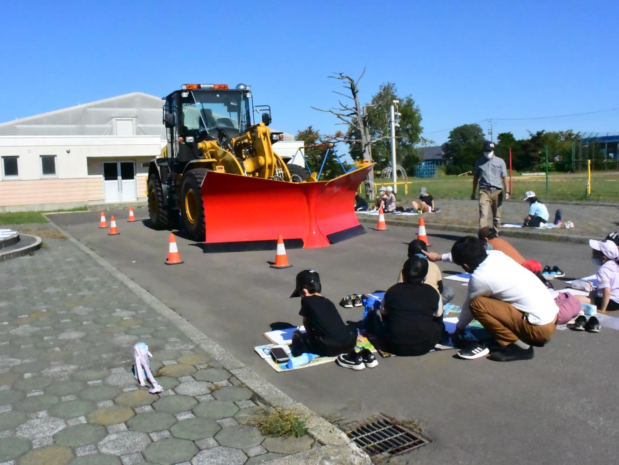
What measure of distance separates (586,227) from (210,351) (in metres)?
10.3

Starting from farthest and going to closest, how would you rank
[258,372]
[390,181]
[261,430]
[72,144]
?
[390,181], [72,144], [258,372], [261,430]

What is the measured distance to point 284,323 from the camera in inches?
259

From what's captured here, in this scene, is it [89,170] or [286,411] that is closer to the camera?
[286,411]

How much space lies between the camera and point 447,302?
6.86 m

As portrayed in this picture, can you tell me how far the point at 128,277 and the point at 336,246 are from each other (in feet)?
14.2

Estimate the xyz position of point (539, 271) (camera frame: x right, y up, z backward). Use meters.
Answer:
(2.69, -0.46, -6.95)

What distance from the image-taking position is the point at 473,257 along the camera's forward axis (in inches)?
205

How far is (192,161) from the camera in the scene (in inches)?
543

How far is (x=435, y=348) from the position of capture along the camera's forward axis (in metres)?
5.48

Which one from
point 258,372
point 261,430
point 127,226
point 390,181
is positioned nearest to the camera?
point 261,430

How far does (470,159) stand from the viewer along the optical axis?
75.7 meters

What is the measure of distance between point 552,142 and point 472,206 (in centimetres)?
5233

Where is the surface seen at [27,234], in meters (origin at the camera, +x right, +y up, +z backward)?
(-7.22, -0.06, -14.88)

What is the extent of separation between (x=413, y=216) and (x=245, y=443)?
13562 millimetres

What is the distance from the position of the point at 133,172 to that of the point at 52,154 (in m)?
4.23

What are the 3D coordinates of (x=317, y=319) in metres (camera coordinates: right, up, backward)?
(0.07, -0.76, -5.14)

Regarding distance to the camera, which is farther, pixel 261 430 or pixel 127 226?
pixel 127 226

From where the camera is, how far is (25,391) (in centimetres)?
451

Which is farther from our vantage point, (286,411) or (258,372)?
(258,372)

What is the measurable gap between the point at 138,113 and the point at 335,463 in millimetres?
38929

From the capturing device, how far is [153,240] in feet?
46.0

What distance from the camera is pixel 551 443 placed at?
3.72 m
